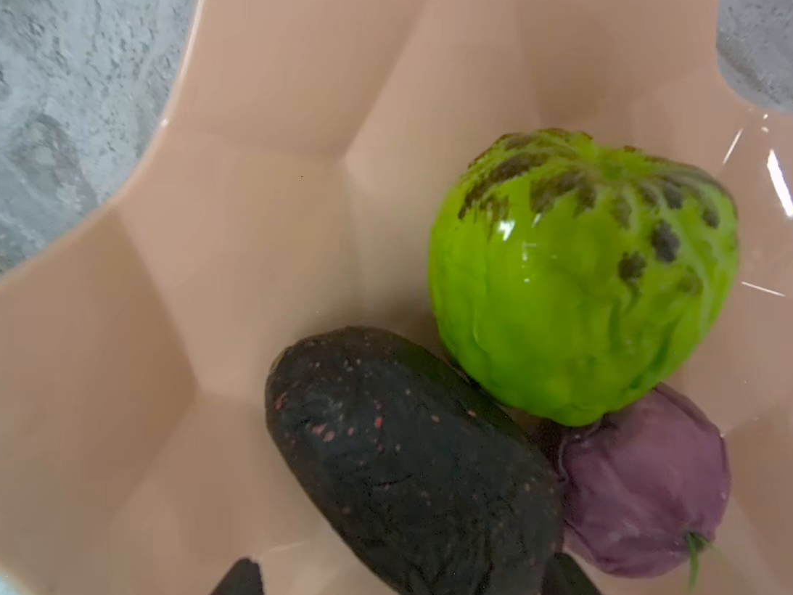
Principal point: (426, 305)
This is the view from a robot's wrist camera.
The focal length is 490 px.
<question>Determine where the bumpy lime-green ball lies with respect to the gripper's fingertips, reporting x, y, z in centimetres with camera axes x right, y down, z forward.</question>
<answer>(4.0, -6.4, 0.8)</answer>
